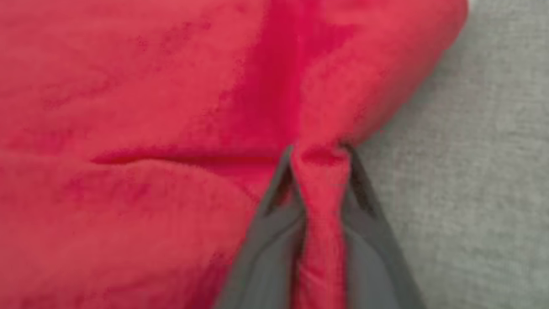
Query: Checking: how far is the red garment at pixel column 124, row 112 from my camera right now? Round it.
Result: Roughly 4 inches from the viewpoint.
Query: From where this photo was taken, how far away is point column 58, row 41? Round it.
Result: That's 4 inches.
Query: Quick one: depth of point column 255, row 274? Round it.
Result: Close to 3 inches.
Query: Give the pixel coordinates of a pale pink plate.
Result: The camera can't see the pale pink plate from here.
